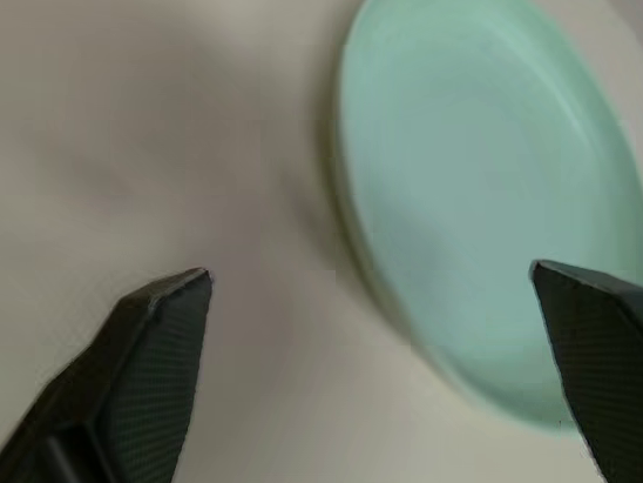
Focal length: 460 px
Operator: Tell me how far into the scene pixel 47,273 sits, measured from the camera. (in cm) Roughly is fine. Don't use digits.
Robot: Eleven centimetres.
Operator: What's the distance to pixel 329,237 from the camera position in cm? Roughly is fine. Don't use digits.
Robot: Fifteen centimetres.
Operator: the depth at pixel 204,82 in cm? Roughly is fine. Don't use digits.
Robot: Fourteen centimetres.
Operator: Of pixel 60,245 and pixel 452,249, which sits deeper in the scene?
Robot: Pixel 452,249.
